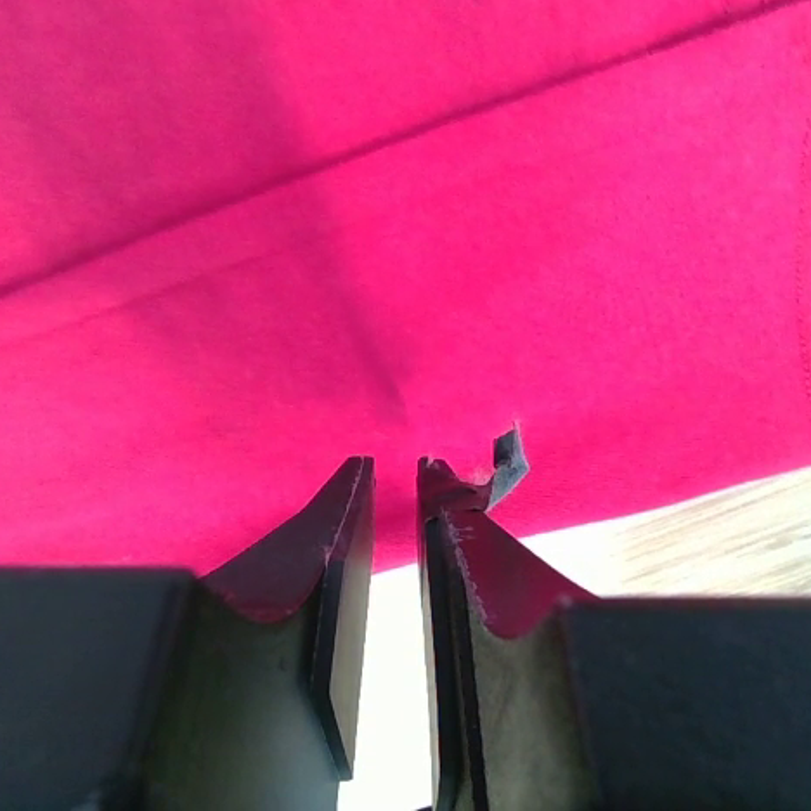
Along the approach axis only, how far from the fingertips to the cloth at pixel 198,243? 0.034m.
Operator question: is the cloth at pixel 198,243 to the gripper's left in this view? Yes.
